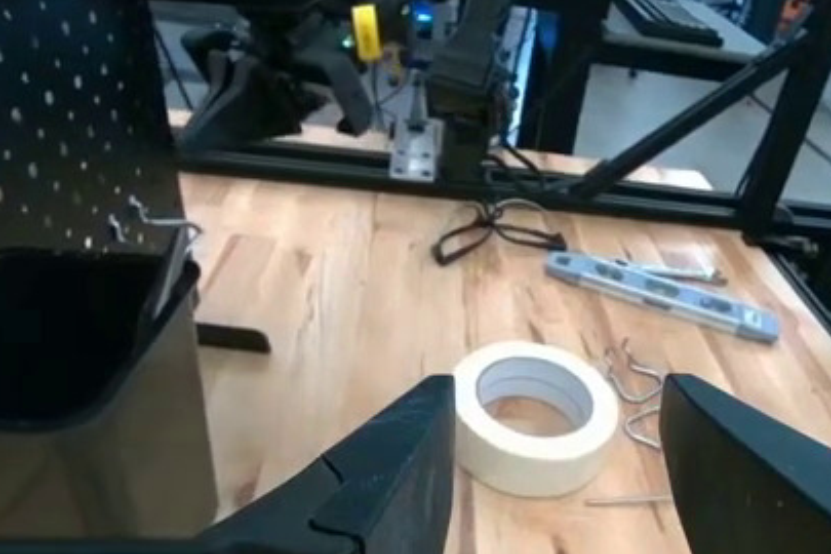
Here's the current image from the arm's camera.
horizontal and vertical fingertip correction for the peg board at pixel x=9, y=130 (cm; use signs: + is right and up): (-21.2, 2.6)
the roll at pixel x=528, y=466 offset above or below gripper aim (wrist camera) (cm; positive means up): -18.4
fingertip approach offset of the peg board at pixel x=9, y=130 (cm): 17.6
